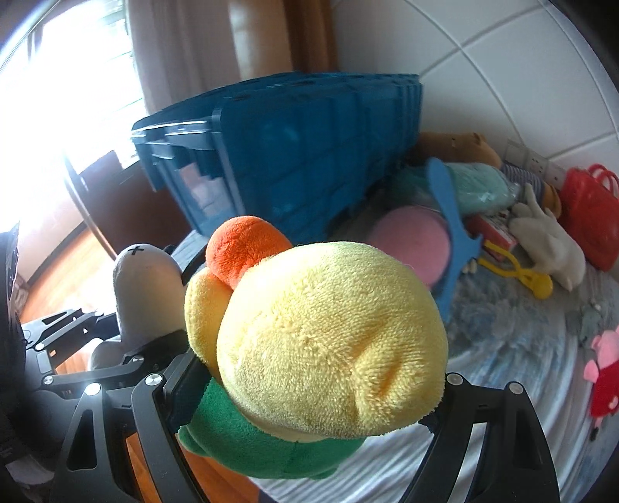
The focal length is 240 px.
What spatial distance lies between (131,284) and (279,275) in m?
0.10

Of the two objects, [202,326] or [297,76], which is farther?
[297,76]

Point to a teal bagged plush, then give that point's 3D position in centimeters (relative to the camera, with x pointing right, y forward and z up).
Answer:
[480,186], at (29.4, 30.7, 13.1)

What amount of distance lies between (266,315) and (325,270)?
2.1 centimetres

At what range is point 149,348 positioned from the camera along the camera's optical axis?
11.1 cm

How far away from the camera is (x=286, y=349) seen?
0.199 feet

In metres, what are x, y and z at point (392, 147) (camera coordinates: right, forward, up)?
(0.169, 0.404, 0.227)

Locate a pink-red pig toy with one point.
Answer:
(604, 364)

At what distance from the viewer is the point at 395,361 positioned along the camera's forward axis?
53mm

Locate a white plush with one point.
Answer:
(549, 240)

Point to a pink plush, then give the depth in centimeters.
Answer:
(410, 244), 30.5 centimeters

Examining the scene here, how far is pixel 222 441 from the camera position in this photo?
3.18 inches

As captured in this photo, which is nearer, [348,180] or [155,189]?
[348,180]

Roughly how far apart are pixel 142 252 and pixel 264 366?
0.10 m

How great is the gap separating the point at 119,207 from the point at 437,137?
168.0 cm

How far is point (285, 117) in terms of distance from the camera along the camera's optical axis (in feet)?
0.66

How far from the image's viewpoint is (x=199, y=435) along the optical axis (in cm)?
8.3

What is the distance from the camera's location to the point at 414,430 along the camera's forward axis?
22.5 cm

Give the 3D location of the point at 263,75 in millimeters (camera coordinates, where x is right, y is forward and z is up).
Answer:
(-164, 717, 745)

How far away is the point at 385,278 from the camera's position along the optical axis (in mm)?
64

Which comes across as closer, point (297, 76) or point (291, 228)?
point (291, 228)

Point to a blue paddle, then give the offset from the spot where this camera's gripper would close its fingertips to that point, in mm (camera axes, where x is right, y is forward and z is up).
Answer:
[461,243], offset (241, 184, 68)

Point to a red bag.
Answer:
(588,209)
